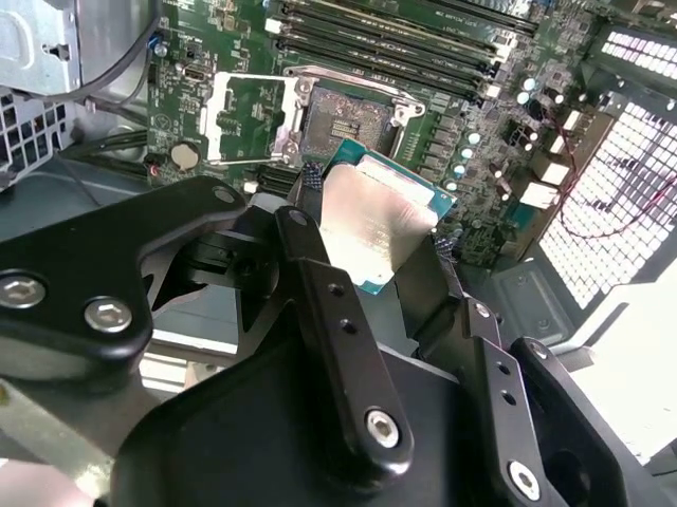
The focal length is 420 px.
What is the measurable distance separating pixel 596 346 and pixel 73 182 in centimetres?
38.6

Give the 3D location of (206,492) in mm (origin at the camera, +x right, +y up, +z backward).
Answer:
(-16, -29, -50)

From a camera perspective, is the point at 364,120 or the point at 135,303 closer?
the point at 135,303

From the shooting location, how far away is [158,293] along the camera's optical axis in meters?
0.097

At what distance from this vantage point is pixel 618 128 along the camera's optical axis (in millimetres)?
263

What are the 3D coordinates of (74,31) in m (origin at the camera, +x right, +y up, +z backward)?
(-0.134, 0.113, -0.212)

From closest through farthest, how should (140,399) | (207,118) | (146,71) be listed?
(140,399), (207,118), (146,71)

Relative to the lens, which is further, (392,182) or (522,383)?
(392,182)

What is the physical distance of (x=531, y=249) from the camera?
32.6cm

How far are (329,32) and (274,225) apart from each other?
0.210 metres

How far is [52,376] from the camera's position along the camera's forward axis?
0.190 ft

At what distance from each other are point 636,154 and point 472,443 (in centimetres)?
24.5

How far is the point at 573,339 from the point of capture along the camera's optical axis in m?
0.245

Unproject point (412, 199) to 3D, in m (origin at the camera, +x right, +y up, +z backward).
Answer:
(0.026, 0.018, -0.144)

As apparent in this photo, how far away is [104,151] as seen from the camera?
0.333 m

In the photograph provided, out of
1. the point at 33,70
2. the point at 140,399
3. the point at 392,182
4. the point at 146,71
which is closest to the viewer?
the point at 140,399

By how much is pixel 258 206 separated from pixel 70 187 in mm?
278

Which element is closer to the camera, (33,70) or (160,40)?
(33,70)

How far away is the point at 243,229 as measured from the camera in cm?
10.4

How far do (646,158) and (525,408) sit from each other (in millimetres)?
222

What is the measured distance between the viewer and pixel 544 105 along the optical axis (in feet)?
0.957

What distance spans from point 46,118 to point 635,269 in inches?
15.20

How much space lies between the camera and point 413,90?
292 mm
